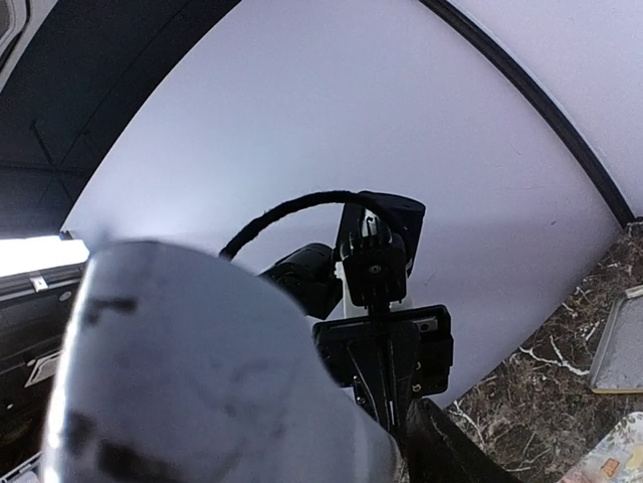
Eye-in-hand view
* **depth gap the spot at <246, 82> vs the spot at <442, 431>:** 584 mm.
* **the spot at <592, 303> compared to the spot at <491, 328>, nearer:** The spot at <592, 303>.
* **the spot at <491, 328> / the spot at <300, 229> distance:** 428 mm.
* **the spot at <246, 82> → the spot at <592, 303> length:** 784 mm.
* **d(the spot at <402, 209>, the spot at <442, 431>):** 218 mm.
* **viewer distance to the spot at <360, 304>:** 213 mm.
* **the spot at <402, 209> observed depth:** 273 mm.
